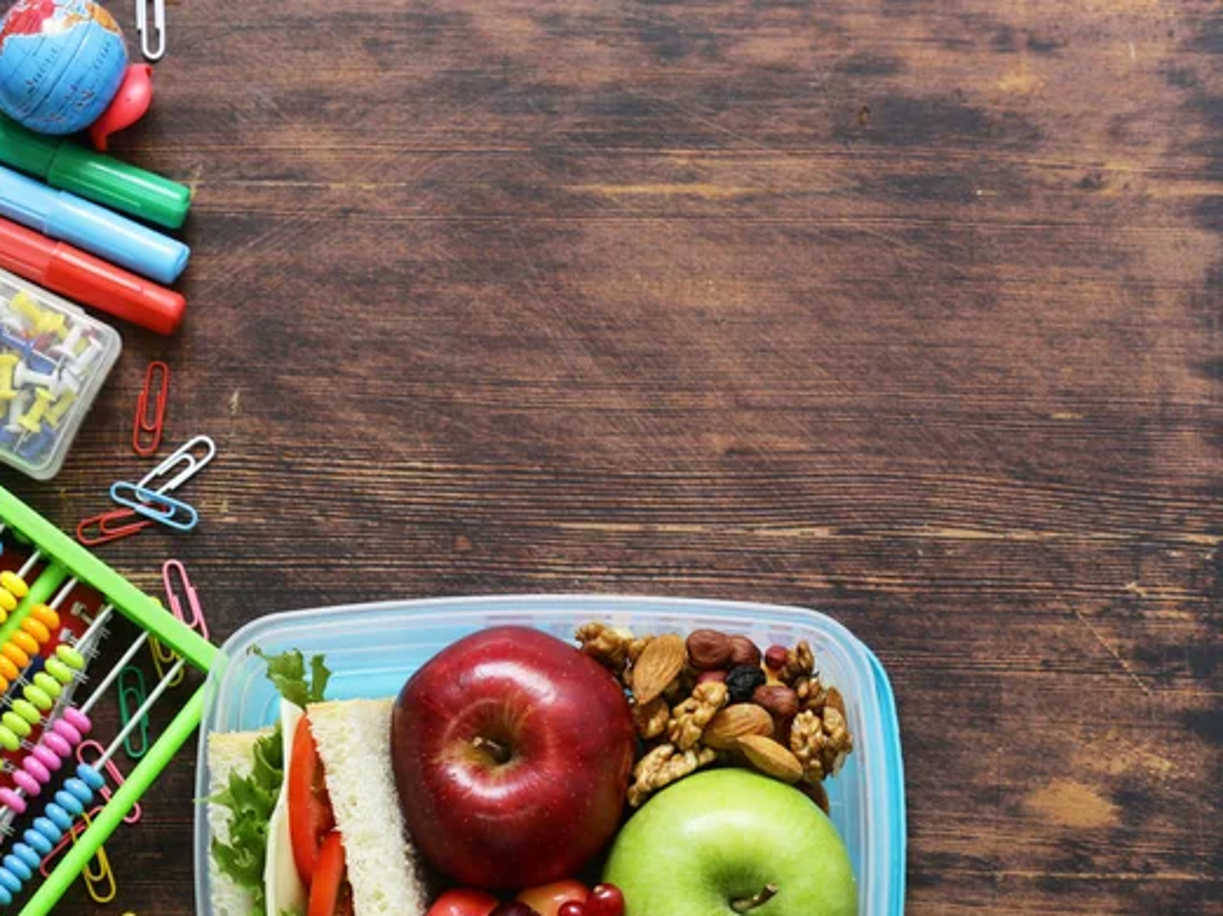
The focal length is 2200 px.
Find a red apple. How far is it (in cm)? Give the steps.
Pixel: (510, 757)
Edges: (505, 886), (517, 628)
Size in pixels = √((517 - 505)² + (886 - 628)²) = 258 px
Physical size ≈ 7.1 cm
Distance = focal length × physical size / size in pixels = 2200 × 7.1 / 258 = 60.5 cm
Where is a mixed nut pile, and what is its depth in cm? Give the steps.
Pixel: (724, 708)
Edges: (578, 642), (850, 743)
Size in pixels = √((850 - 578)² + (743 - 642)²) = 290 px
Physical size ≈ 8.3 cm
Distance = focal length × physical size / size in pixels = 2200 × 8.3 / 290 = 63.0 cm
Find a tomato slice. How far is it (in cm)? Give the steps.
Pixel: (308, 802)
Edges: (306, 717), (308, 884)
Size in pixels = √((308 - 306)² + (884 - 717)²) = 167 px
Physical size ≈ 4.7 cm
Distance = focal length × physical size / size in pixels = 2200 × 4.7 / 167 = 61.9 cm
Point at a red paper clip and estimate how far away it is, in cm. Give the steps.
Pixel: (151, 412)
Edges: (142, 454), (160, 360)
Size in pixels = √((160 - 142)² + (454 - 360)²) = 96 px
Physical size ≈ 3.0 cm
Distance = focal length × physical size / size in pixels = 2200 × 3.0 / 96 = 68.8 cm
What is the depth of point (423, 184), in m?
0.68
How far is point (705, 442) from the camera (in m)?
0.67
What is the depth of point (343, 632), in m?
0.66
